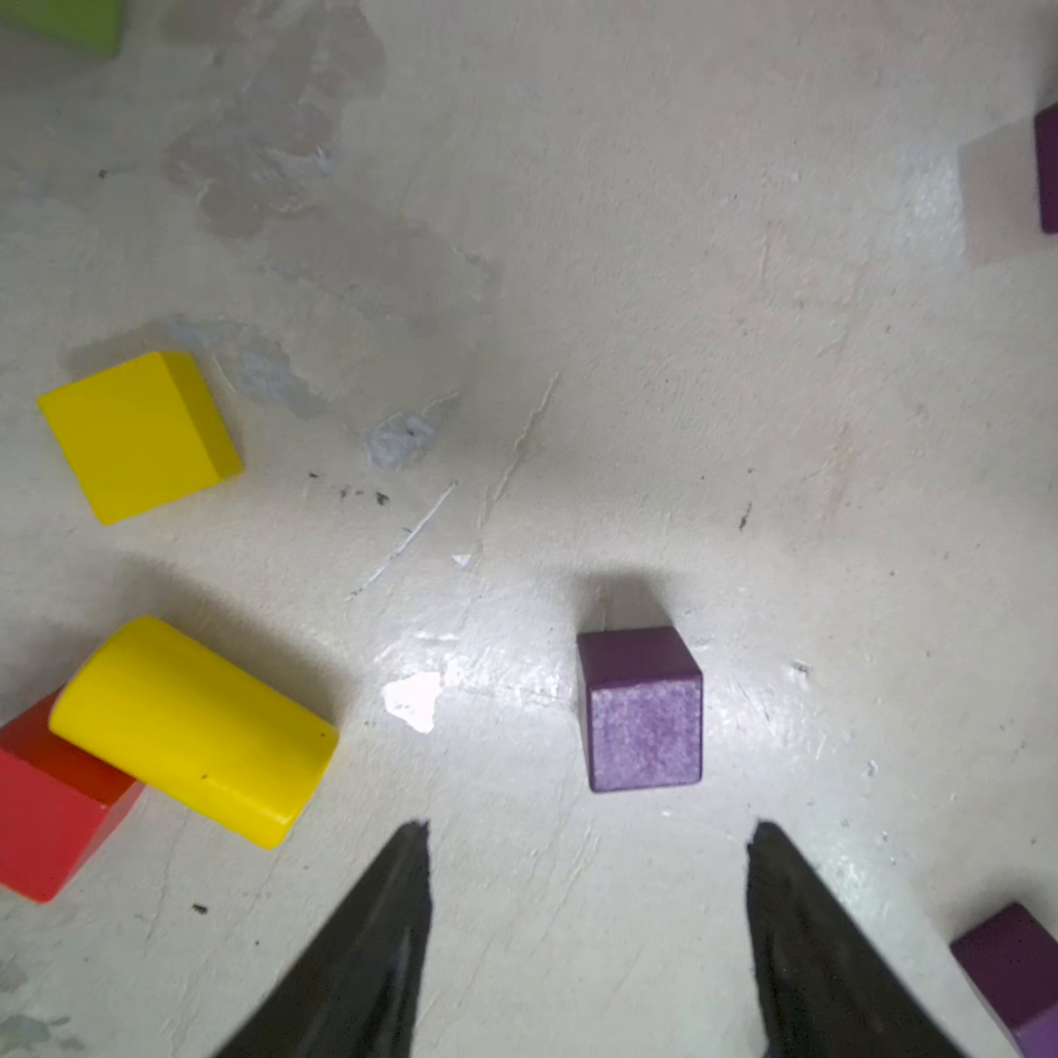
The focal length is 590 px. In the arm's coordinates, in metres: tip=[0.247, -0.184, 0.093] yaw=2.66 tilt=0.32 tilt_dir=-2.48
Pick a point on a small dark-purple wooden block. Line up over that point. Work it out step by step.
Small dark-purple wooden block: pixel (640, 666)
Where the gripper would land: (556, 646)
Gap right in the image ≈ 0.020 m
Gap up in the image ≈ 0.003 m
Image right, in the arm's axes = (cos(yaw), sin(yaw)) = (cos(2.66), sin(2.66)) = (-0.886, 0.463)
Image up, in the arm's axes = (-sin(yaw), cos(yaw)) = (-0.463, -0.886)
Move = gap right · image right + gap up · image up = 0.020 · (-0.886, 0.463) + 0.003 · (-0.463, -0.886) = (-0.019, 0.007) m
Target = tip + move = (0.247, -0.184) + (-0.019, 0.007) = (0.228, -0.177) m
Length of the move = √((-0.019)² + 0.007²) = 0.02025 m
Lined up before moving (within 0.02 m)? 0.02025 ≥ 0.02, so no
